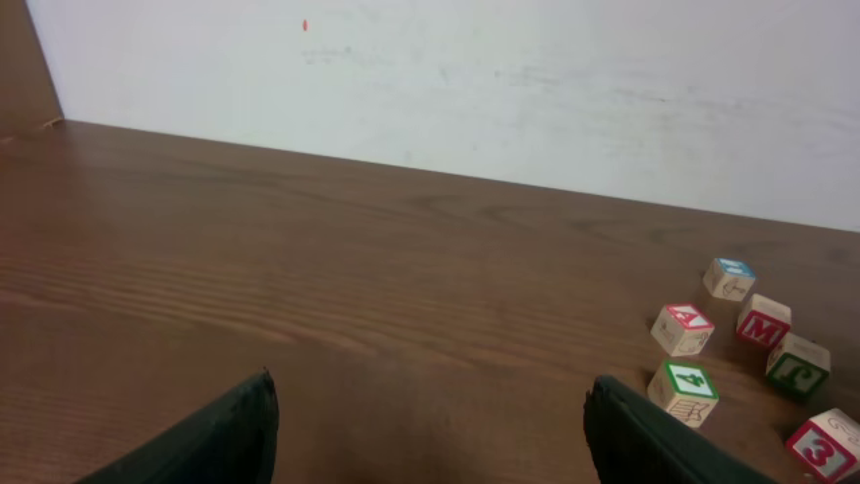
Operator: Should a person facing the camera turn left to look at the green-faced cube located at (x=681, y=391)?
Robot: yes
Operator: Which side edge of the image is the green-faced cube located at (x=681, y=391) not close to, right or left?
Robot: left
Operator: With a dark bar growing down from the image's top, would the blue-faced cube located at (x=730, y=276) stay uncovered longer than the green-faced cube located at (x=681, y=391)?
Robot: no
